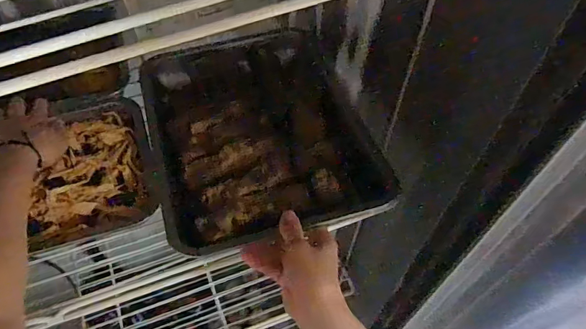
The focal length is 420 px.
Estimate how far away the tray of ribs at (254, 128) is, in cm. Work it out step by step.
Edge pixels: (165, 233), (399, 181)
Real size ≈ 31.1 cm
Size in pixels = sqrt((399 - 165)^2 + (233 - 181)^2) = 240 px
Distance = focal length * real size / size in pixels = 420 * 31.1 / 240 = 54.4 cm
